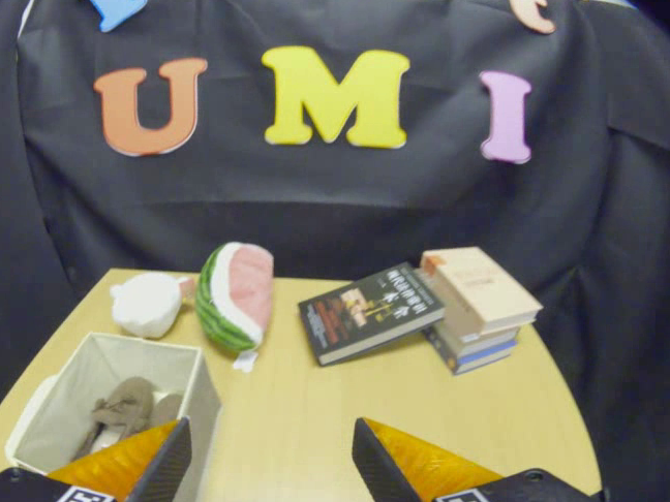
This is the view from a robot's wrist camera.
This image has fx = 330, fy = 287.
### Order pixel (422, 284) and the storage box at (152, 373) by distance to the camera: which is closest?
the storage box at (152, 373)

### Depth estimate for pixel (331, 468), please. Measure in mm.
380 mm

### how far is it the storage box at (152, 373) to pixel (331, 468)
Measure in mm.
312 mm

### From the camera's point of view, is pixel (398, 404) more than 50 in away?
no

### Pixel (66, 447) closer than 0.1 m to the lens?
no

